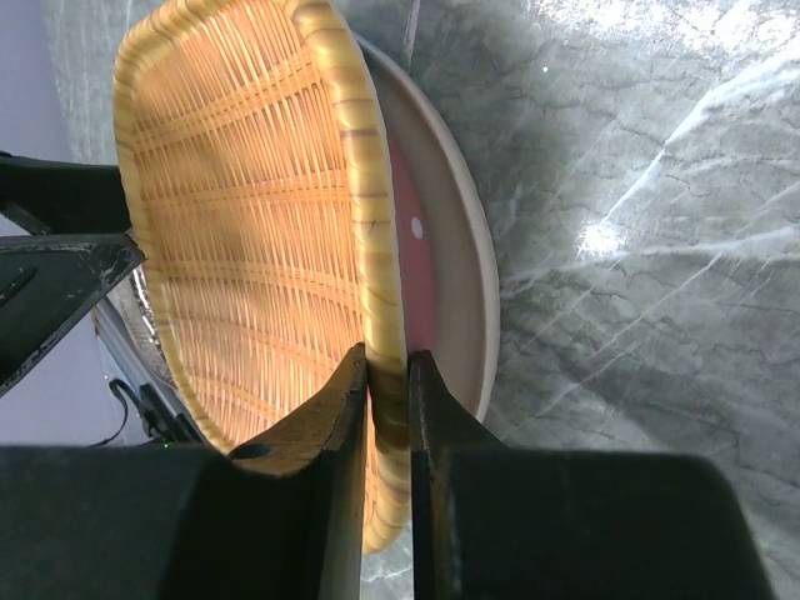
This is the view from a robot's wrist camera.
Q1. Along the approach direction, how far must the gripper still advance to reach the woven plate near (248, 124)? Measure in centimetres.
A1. 8.3

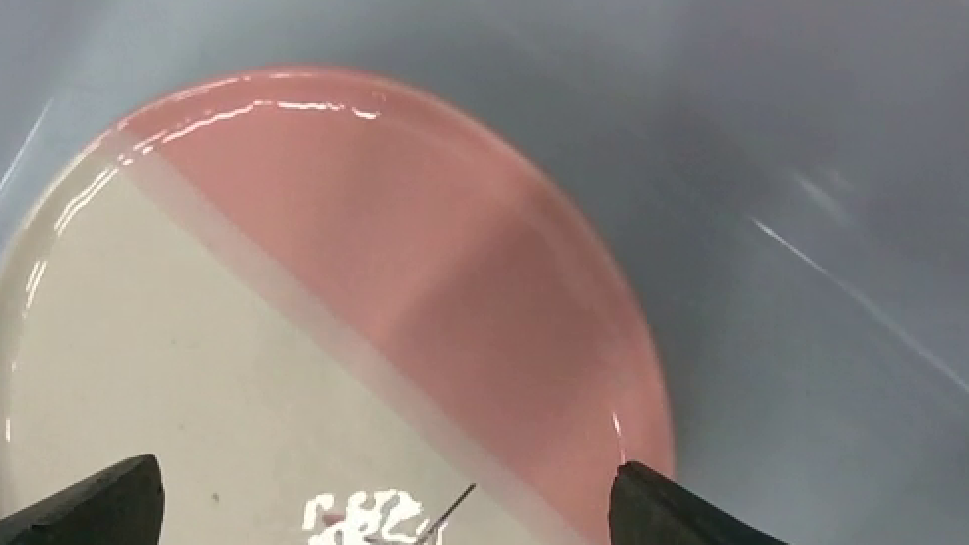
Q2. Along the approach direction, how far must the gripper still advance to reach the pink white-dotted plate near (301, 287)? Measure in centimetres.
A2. 7.1

